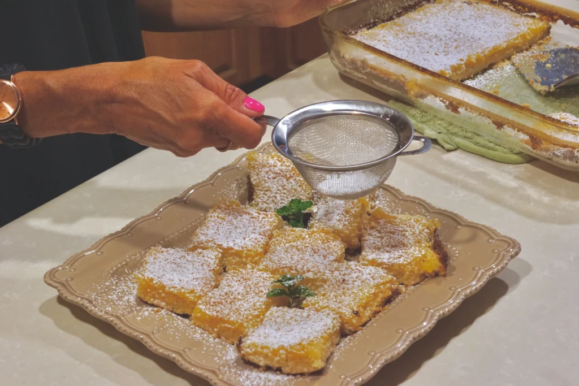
Operator: Estimate the real-world distance between the fine mesh strainer at pixel <344, 144> and the mint leaf sprig at pixel <291, 290>. Report lengths in cm. Format: JSON
Robot: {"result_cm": 13.6}
Operator: From this photo, how wide is the mint leaf sprig at pixel <291, 290>, in cm? Format: JSON
Robot: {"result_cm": 2.9}
Operator: What's your best estimate of how long the strainer metal rim at pixel <333, 111> is, in cm? Format: JSON
Robot: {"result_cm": 10.4}
